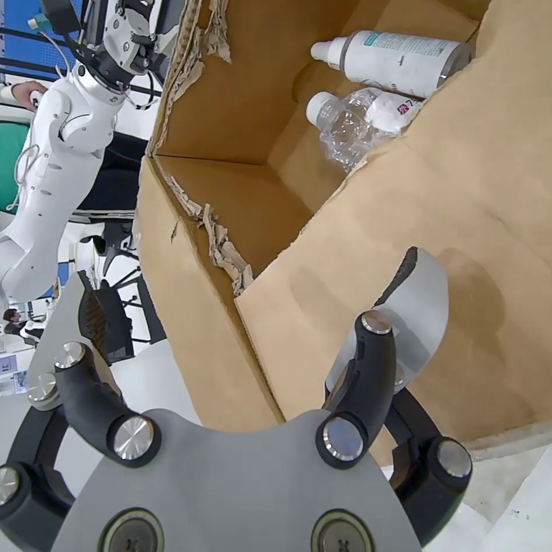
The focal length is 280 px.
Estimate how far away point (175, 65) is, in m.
0.221
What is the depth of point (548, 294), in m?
0.079
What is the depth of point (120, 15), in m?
0.350
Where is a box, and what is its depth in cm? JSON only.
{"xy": [516, 175], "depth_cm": 8.2}
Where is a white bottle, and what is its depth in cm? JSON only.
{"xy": [393, 62], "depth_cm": 20.3}
